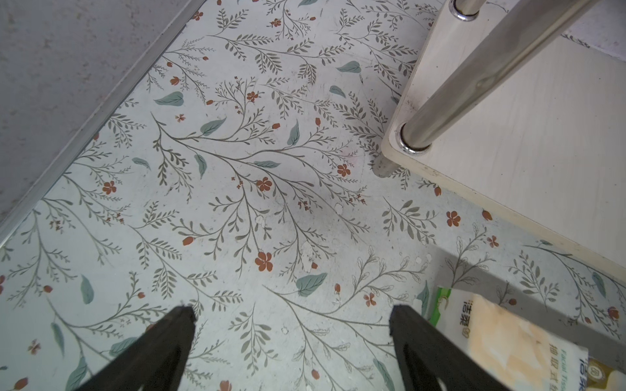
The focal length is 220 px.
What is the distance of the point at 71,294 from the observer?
20.2 centimetres

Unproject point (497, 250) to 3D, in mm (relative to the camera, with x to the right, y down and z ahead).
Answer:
(210, 56, 229)

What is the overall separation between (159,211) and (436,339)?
242mm

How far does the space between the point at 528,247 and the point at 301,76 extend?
0.308 meters

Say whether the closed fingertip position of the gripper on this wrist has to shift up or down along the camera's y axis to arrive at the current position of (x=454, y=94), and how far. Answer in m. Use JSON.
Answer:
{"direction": "up", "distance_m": 0.107}

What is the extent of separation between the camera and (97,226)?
0.713 ft

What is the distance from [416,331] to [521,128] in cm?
21.6

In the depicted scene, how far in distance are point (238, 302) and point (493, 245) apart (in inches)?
10.49

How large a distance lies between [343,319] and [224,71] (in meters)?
0.292

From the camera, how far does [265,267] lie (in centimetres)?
21.4

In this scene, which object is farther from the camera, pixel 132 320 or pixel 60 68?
pixel 60 68

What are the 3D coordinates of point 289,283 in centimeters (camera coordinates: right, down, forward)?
(-0.8, 8.2, 21.1)

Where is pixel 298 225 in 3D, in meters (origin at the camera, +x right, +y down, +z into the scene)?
(0.000, 0.031, 0.226)

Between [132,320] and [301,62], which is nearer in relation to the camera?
[132,320]

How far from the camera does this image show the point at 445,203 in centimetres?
24.0

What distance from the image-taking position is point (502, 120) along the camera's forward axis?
19.3 centimetres

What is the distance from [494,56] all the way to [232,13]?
30.8cm

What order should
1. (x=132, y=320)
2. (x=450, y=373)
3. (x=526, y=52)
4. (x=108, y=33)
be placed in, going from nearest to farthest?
(x=450, y=373)
(x=526, y=52)
(x=132, y=320)
(x=108, y=33)

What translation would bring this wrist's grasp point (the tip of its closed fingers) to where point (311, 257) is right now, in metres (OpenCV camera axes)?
(0.013, 0.010, 0.123)

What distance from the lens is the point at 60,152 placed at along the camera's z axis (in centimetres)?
28.0

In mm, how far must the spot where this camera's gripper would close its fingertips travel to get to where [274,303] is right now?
123

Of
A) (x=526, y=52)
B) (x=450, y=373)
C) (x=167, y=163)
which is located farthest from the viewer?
(x=167, y=163)

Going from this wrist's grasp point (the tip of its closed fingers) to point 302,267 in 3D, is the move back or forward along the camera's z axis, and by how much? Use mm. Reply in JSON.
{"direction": "forward", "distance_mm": 121}

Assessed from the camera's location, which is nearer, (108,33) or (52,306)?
(52,306)

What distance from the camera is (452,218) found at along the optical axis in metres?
0.236

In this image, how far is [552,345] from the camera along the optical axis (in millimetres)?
157

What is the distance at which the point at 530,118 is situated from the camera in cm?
19.5
